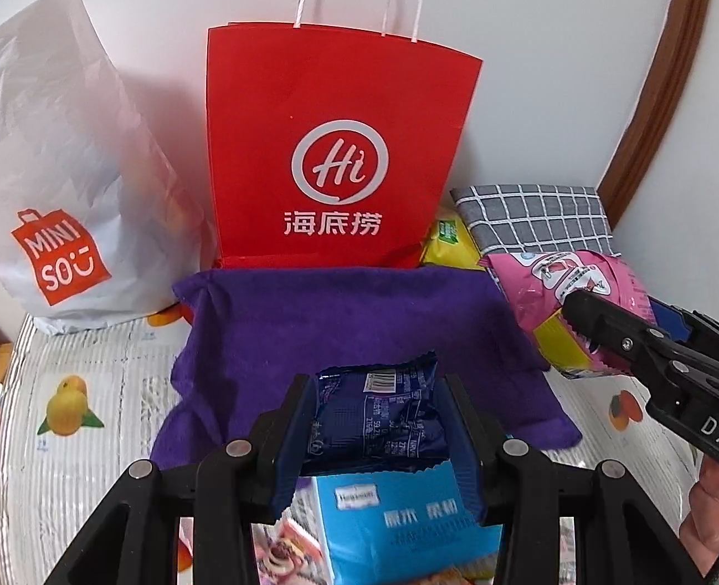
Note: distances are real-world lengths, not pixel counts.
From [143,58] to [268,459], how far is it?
0.38m

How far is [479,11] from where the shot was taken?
0.28 m

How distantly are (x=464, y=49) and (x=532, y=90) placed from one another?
0.13 metres

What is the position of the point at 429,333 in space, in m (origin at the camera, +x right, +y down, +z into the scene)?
(0.075, 0.044, 0.357)

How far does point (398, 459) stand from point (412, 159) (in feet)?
0.85

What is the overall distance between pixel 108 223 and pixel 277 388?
0.662 ft

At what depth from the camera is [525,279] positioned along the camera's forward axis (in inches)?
6.12

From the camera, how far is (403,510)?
0.587 ft

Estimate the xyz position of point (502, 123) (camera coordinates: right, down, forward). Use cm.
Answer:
(19.8, -23.9, 40.8)

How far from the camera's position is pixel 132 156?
0.21 metres

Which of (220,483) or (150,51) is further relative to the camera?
(150,51)

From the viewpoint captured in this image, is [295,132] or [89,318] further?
[89,318]

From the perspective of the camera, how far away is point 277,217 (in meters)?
0.31

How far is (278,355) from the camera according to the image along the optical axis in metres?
0.31

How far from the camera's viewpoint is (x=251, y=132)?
0.24 meters

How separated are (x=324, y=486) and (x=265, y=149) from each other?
0.25 metres

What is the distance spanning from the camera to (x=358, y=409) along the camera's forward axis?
0.381 feet

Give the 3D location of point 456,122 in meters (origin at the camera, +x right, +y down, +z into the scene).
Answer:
(0.086, -0.153, 0.272)

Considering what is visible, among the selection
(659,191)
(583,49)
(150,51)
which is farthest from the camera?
(659,191)

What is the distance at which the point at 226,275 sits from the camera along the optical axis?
1.071 ft

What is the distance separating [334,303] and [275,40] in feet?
0.85

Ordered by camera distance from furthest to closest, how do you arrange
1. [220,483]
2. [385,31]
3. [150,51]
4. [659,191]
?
[659,191] > [385,31] > [150,51] > [220,483]

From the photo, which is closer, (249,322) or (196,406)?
(196,406)
